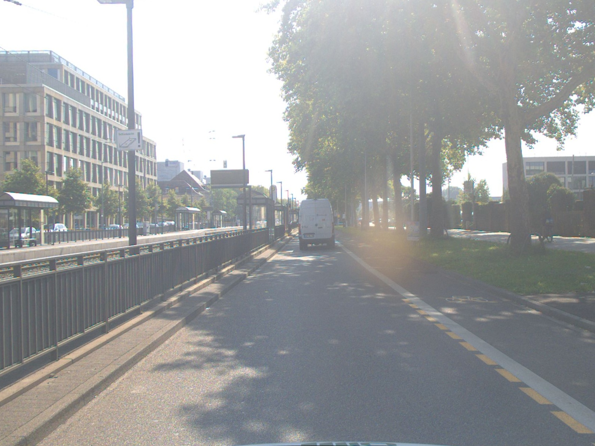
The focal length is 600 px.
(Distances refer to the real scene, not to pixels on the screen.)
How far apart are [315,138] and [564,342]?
1600 inches

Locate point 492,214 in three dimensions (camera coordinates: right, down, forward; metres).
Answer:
(17.08, -0.68, 51.94)

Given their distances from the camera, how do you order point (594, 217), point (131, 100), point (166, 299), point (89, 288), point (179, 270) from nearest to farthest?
point (89, 288) < point (131, 100) < point (166, 299) < point (179, 270) < point (594, 217)

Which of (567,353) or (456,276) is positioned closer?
(567,353)

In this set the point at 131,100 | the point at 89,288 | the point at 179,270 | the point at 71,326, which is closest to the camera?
the point at 71,326

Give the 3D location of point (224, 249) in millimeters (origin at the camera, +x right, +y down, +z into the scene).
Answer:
(-2081, 727, 17187)

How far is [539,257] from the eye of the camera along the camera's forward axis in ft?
61.4

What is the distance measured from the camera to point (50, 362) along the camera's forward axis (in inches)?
225

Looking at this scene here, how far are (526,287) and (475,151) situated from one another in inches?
1637

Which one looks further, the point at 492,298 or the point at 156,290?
the point at 492,298

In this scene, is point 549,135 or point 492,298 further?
point 549,135

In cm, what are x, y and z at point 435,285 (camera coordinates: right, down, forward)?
(326, 141, 1406)

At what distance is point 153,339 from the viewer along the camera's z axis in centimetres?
727

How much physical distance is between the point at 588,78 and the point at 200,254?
19225 millimetres

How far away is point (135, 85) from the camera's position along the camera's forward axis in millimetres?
9229

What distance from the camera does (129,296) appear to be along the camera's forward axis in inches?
322

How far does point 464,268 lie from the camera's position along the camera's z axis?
55.1ft

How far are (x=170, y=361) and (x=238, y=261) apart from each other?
13.6m

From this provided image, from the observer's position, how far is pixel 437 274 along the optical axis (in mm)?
16946

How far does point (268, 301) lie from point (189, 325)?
301 cm

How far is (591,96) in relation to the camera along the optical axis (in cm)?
2580

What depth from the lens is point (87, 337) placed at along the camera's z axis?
6.96 meters

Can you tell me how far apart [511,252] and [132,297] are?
15.2m
